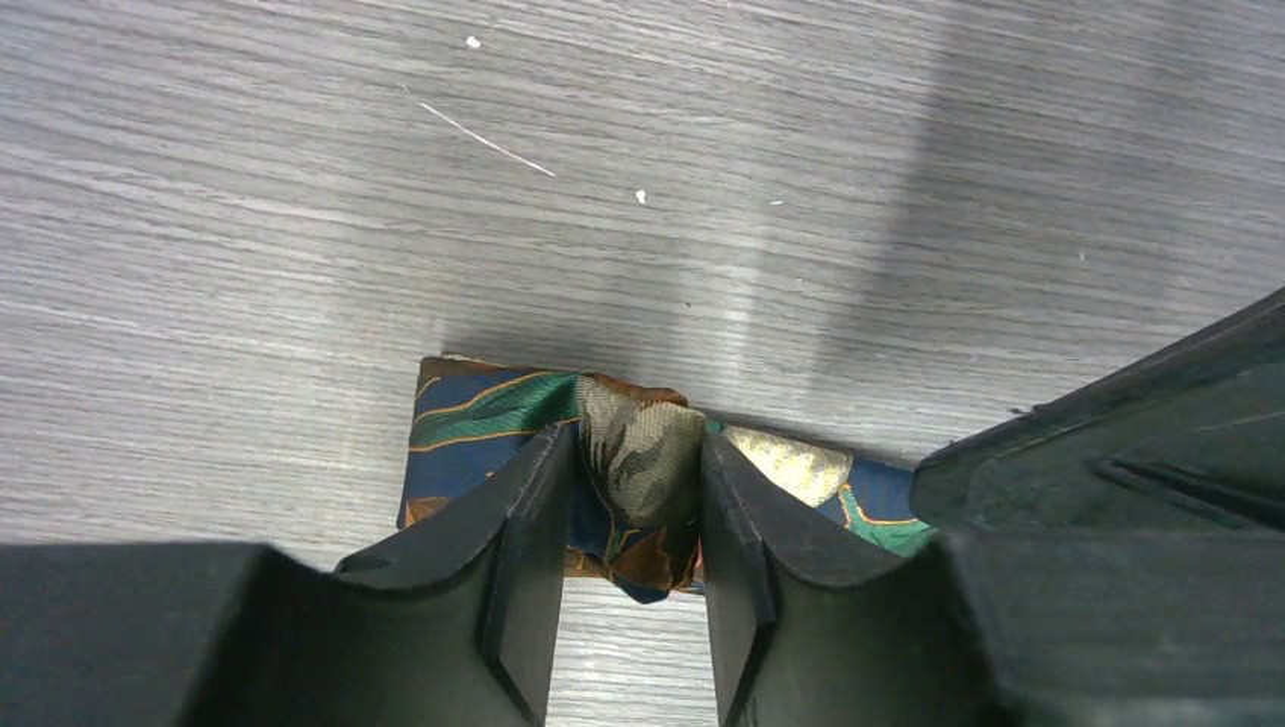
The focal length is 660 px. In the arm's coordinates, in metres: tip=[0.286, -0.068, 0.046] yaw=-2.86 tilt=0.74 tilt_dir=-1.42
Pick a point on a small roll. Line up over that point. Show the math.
Small roll: pixel (643, 455)
Going straight down, the gripper lands at: (631, 445)
Gap right in the image ~ 0.001 m
Gap up in the image ~ 0.002 m
Image right, in the arm's axes = (cos(yaw), sin(yaw)) = (cos(-2.86), sin(-2.86)) = (-0.961, -0.278)
Image up, in the arm's axes = (-sin(yaw), cos(yaw)) = (0.278, -0.961)
Move = gap right * image right + gap up * image up = 0.001 * (-0.961, -0.278) + 0.002 * (0.278, -0.961) = (0.000, -0.002) m
New position = tip + move = (0.286, -0.068) + (0.000, -0.002) = (0.286, -0.070) m
Length of the move = sqrt(0.000**2 + (-0.002)**2) = 0.002 m
Lined up before moving (within 0.02 m)? 0.002 < 0.02, so yes
